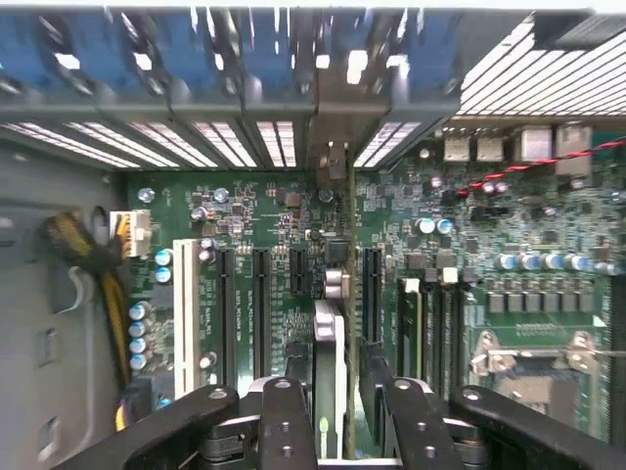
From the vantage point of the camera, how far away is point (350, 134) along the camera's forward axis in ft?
0.45

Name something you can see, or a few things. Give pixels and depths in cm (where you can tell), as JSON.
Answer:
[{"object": "motherboard", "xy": [255, 211], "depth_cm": 21.5}, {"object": "edge-on gpu", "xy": [351, 295]}]

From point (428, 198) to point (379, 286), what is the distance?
57 millimetres

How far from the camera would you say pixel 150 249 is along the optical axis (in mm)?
213

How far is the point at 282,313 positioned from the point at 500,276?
12.5 cm

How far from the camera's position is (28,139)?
136 mm

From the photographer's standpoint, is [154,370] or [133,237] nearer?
[133,237]

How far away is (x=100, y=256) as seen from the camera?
0.15 metres

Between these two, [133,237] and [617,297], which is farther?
[617,297]

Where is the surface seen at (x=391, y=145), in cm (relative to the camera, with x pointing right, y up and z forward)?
(3.2, 3.8, 15.5)

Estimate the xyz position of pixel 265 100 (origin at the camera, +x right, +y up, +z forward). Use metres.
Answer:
(-0.013, 0.039, 0.108)

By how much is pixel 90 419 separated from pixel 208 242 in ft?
0.34

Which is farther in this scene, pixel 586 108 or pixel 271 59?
pixel 586 108

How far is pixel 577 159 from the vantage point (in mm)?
189

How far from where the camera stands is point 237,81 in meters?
0.10

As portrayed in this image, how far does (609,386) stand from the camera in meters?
0.22

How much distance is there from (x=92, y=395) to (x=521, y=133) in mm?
251

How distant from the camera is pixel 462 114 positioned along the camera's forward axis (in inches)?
7.12
